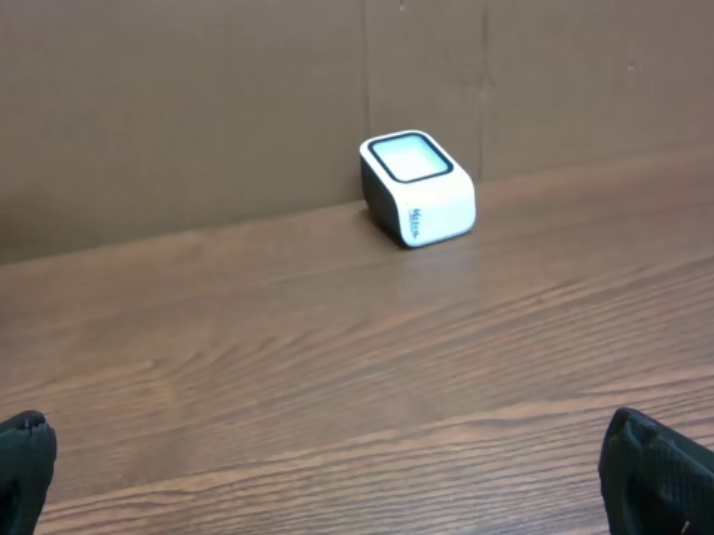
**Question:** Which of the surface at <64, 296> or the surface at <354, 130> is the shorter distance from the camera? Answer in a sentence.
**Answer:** Of the two, the surface at <64, 296> and the surface at <354, 130>, the one nearest the camera is the surface at <64, 296>.

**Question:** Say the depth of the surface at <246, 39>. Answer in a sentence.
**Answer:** Looking through the camera, the surface at <246, 39> is about 20.9 inches away.

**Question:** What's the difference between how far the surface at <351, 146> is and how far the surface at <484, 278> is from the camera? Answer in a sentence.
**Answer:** Depth-wise, the surface at <351, 146> exceeds the surface at <484, 278> by 6.3 inches.

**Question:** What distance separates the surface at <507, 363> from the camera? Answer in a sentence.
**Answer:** The surface at <507, 363> is at a depth of 14.1 inches.

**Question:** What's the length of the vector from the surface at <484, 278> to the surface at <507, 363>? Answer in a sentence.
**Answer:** From the surface at <484, 278> to the surface at <507, 363> it is 4.5 inches.

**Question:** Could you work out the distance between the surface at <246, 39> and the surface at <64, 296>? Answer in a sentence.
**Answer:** The vector from the surface at <246, 39> to the surface at <64, 296> has a length of 13.6 inches.

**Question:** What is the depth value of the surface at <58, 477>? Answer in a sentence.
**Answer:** Relative to the camera, the surface at <58, 477> sits at a depth of 11.4 inches.

